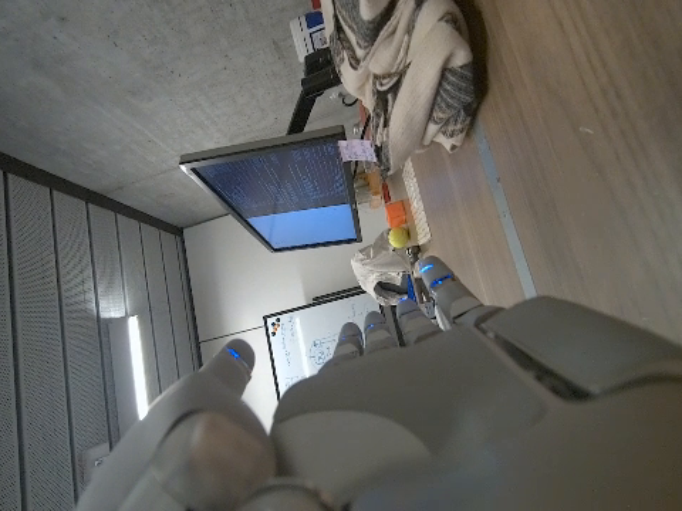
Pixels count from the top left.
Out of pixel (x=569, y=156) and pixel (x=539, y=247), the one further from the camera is pixel (x=539, y=247).
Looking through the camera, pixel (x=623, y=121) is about 14.0 cm away.
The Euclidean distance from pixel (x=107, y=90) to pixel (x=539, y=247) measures 149.9 cm.
